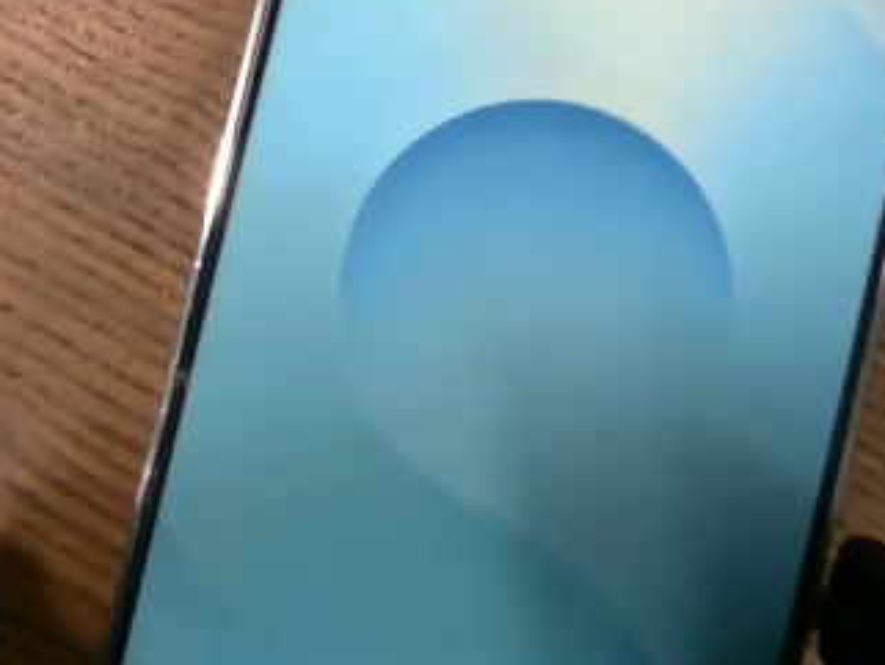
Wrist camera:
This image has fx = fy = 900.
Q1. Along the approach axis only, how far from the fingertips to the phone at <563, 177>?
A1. 2.3 cm.

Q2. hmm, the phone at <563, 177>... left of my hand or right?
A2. Right.

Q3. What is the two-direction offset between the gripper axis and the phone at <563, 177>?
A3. Right by 1.7 cm / up by 3.7 cm.

